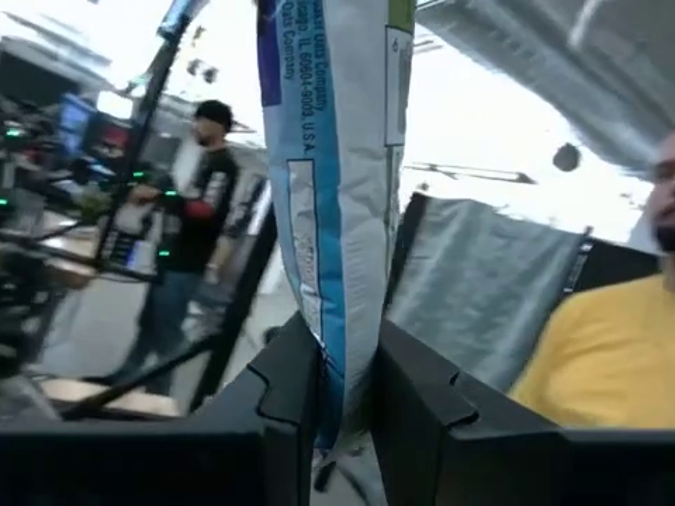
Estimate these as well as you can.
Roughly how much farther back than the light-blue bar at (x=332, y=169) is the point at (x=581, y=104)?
3.31 meters
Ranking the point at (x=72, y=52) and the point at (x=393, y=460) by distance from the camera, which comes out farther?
the point at (x=72, y=52)
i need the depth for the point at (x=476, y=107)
3.42 meters
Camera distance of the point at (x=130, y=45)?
3.17 meters
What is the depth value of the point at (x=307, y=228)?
0.08 meters
